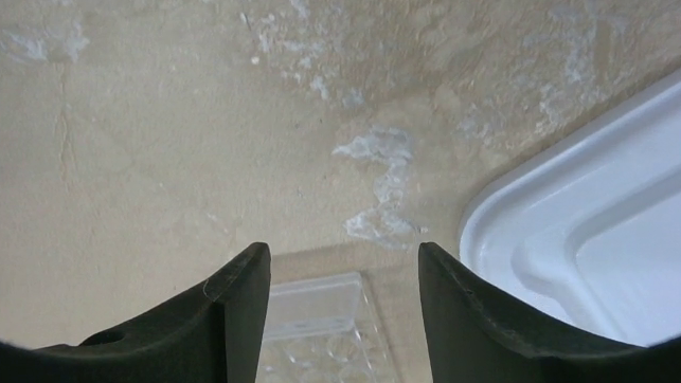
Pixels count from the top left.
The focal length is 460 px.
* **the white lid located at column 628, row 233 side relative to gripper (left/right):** Right
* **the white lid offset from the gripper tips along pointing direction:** 0.8 in
